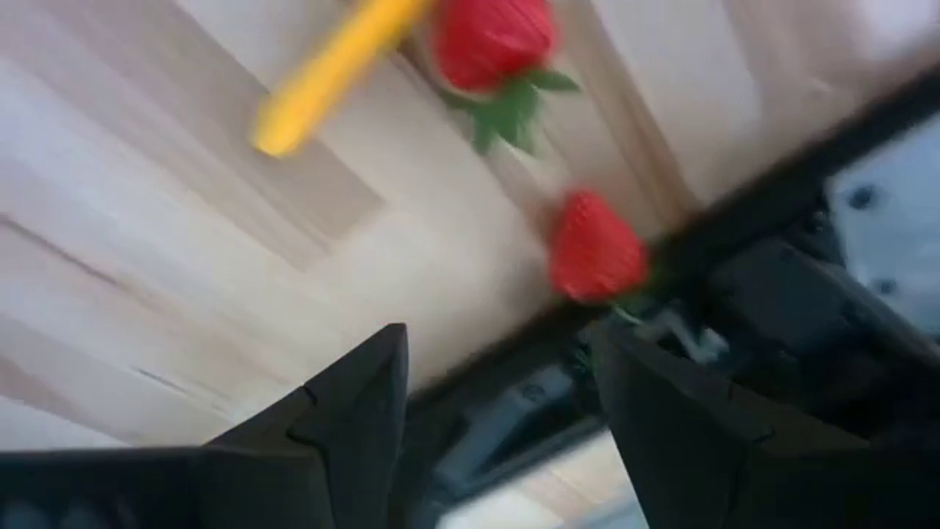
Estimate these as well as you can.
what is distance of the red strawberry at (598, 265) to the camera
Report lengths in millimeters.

160mm

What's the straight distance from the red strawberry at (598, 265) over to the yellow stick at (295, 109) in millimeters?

105mm

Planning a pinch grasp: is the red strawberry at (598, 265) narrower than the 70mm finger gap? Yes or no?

Yes

